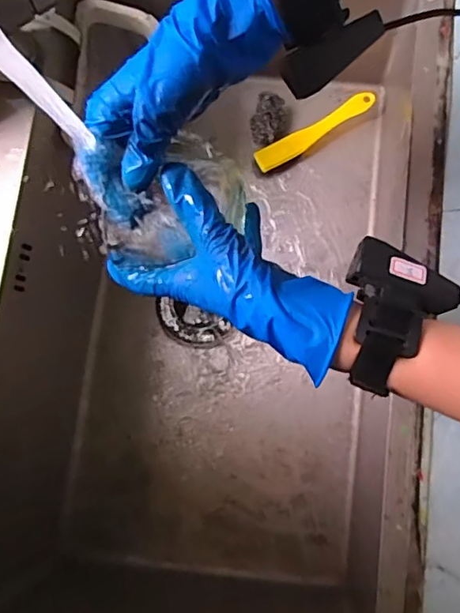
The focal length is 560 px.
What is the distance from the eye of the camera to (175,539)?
0.67m

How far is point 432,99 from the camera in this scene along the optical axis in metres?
0.48

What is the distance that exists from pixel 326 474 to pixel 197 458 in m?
0.15

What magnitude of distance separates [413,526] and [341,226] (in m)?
0.37

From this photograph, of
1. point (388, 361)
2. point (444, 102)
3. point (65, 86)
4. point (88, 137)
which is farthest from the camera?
point (65, 86)

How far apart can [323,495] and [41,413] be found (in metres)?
0.33

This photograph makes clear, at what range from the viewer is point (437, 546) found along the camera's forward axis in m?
0.45

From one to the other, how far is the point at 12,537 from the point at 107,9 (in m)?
0.56

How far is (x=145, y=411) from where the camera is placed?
698mm

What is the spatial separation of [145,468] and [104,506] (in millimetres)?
58

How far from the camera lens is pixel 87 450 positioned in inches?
27.32

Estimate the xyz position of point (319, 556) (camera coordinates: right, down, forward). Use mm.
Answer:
(105, 279, 634)

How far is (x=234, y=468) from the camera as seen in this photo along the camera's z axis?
0.68 m

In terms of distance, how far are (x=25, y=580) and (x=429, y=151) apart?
0.59 meters

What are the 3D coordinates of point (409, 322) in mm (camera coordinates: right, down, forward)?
(103, 9, 303)

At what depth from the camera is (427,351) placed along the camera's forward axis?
295 millimetres

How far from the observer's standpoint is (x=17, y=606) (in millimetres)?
620

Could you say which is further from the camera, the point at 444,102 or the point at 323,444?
the point at 323,444

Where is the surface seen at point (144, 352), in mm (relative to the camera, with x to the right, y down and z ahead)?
(-98, 54, 704)

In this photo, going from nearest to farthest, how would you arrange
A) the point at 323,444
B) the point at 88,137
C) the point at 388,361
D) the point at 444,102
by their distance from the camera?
the point at 388,361
the point at 88,137
the point at 444,102
the point at 323,444

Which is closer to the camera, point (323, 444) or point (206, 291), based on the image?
point (206, 291)

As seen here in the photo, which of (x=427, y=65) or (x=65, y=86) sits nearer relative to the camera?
(x=427, y=65)

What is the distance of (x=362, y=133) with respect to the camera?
0.69 metres
